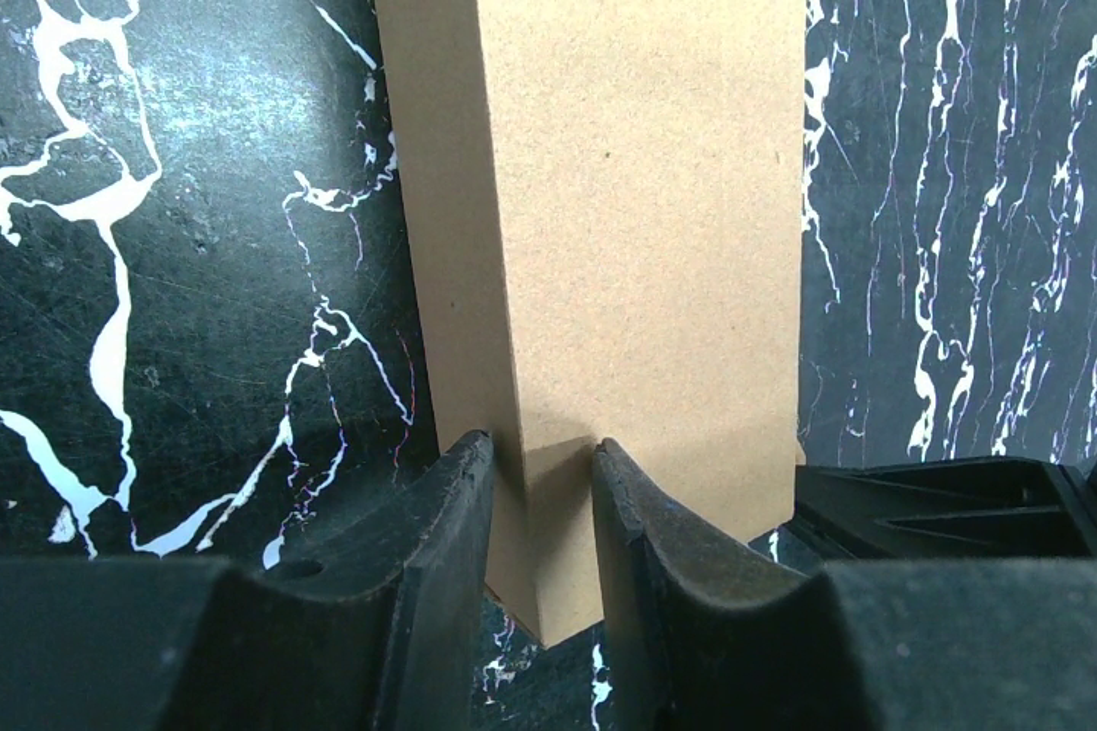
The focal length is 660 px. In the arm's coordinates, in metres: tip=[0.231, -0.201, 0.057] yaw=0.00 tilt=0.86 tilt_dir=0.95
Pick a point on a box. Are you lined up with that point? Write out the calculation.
Box: at (599, 118)
Where the gripper would land if lowered vertically: (538, 449)
Gap right in the image ≈ 0.008 m
Gap up in the image ≈ 0.071 m
Image right, in the arm's axes = (cos(yaw), sin(yaw)) = (cos(0.00), sin(0.00)) = (1.000, 0.000)
Image up, in the arm's axes = (-sin(yaw), cos(yaw)) = (0.000, 1.000)
Move = gap right × image right + gap up × image up = 0.008 × (1.000, 0.000) + 0.071 × (0.000, 1.000) = (0.008, 0.071) m
New position = tip + move = (0.231, -0.201) + (0.008, 0.071) = (0.239, -0.130) m
Distance to move = √(0.008² + 0.071²) = 0.071 m
Lined up (within 0.02 m)? 0.071 ≥ 0.02, so no
